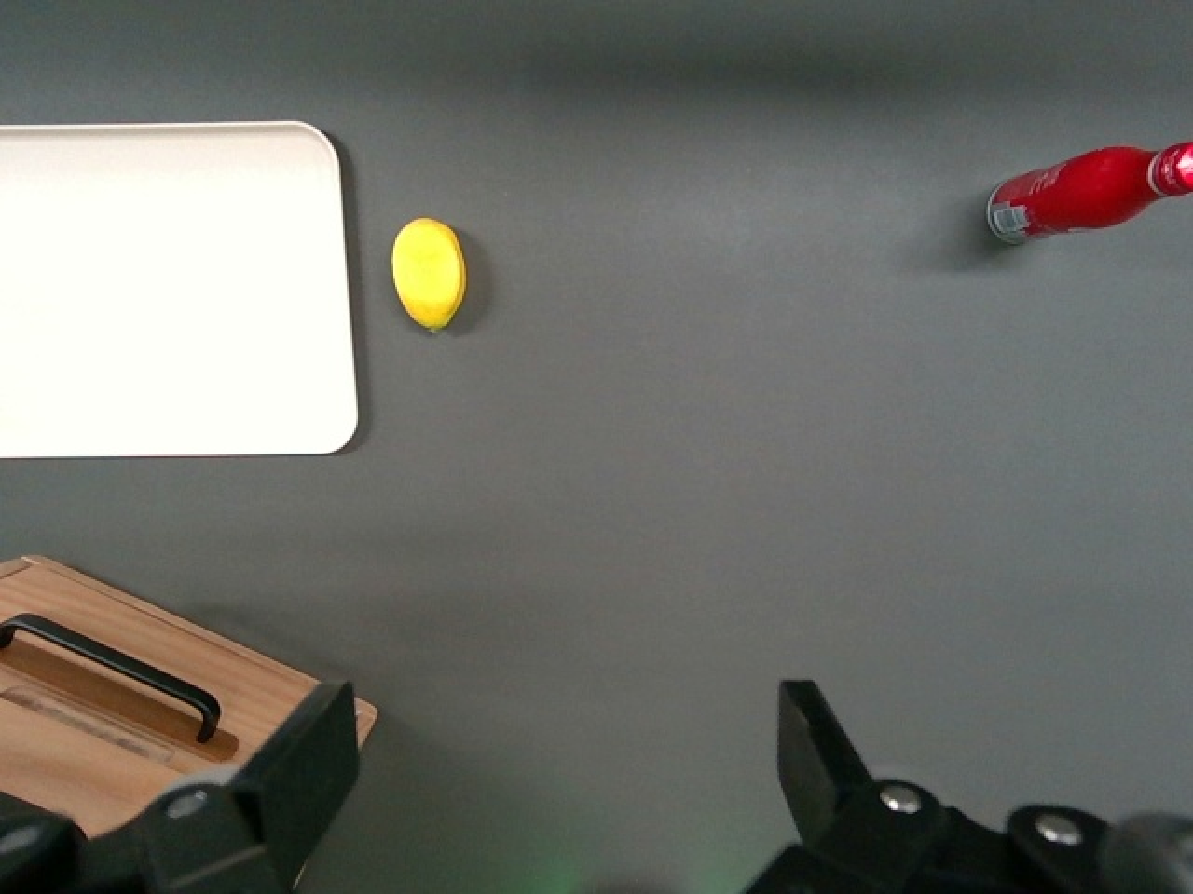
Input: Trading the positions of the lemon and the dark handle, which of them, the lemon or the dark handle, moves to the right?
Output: the dark handle
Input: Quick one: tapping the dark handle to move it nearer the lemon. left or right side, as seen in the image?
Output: left
